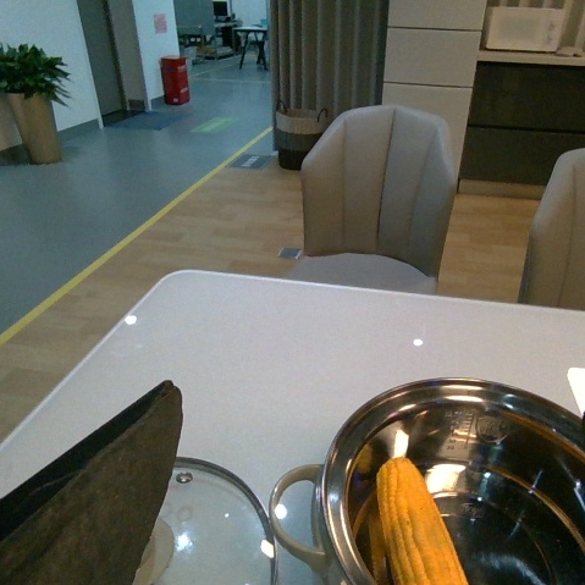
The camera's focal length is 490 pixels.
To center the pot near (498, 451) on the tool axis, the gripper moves 131 millimetres right and 250 millimetres down.
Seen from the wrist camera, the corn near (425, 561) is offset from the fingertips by 49 millimetres right.
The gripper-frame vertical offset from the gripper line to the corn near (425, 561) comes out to 231 millimetres down.
